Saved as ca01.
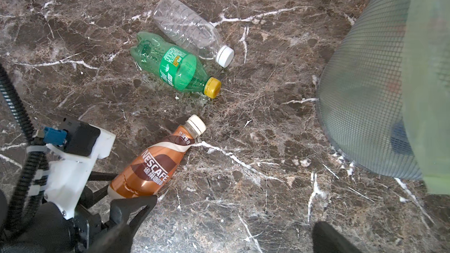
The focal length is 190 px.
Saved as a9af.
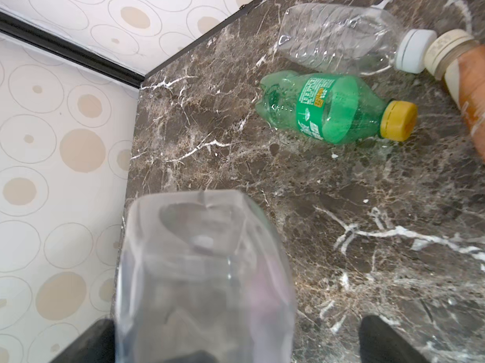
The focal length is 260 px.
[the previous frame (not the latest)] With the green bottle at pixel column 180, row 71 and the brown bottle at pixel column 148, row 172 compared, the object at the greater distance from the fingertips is the green bottle.
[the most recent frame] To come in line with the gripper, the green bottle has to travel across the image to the left.
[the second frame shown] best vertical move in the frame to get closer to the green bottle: up
